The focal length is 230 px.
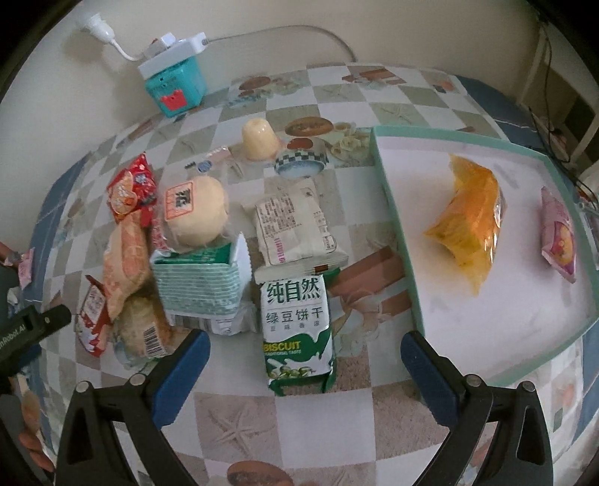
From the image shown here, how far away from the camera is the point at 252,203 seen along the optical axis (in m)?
0.193

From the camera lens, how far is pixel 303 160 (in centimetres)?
20.5

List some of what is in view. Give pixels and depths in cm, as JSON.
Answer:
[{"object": "green biscuit pack", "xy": [298, 333], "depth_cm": 12.8}, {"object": "tabletop", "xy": [374, 419], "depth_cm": 12.5}]

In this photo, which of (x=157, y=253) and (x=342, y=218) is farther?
(x=342, y=218)

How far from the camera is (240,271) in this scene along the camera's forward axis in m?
0.133

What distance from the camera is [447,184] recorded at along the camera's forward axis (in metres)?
0.178

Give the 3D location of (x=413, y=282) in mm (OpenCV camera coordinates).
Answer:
(67, 12, 130)

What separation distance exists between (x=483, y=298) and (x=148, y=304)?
0.265 m

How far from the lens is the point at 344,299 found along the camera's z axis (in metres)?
0.157

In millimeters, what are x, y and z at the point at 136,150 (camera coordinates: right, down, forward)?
(-269, -182, 265)

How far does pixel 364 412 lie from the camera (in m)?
0.128

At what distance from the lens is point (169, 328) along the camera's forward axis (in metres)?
0.153

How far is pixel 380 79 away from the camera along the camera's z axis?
0.844ft

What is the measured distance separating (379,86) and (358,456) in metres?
0.422

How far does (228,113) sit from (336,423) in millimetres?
361

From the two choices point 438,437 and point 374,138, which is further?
point 374,138

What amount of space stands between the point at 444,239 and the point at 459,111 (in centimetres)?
26.7

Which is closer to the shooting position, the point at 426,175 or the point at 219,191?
the point at 219,191
